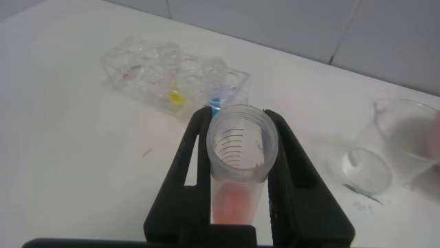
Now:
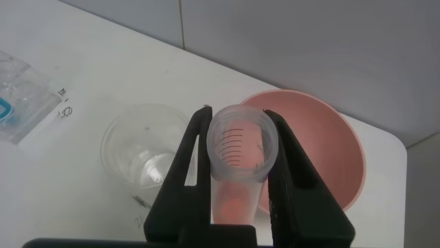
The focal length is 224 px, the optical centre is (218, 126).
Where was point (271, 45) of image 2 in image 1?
out of view
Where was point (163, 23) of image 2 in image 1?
[319, 43]
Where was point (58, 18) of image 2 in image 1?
[214, 43]
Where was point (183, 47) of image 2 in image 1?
[330, 63]
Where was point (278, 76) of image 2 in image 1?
[436, 85]
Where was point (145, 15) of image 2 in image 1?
[301, 37]
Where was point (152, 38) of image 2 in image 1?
[300, 56]
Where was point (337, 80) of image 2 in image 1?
out of view
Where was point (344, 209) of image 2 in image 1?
out of view
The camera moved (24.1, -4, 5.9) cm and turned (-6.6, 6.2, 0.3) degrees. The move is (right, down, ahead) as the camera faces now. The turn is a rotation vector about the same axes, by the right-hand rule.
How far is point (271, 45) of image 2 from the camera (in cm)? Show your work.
In image 1: out of view, so can't triangulate
Estimated depth ≈ 31.3 cm
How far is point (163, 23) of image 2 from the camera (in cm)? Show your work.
In image 1: (319, 43)
Lens distortion: small
Corrected for the turn = (319, 43) rotated by (6.6, -6.2, -0.3) degrees = (295, 16)
Shift in x = 295 - 163 = 132 px
Pixels from centre = 295 - 218 = 77 px
Depth = (focal length * move right - pixels from centre * move ahead) / shift = (224 * 24.1 - 77 * 5.9) / 132 = (5398.4 - 454.3) / 132 = 4944.1 / 132 = 37.5 cm
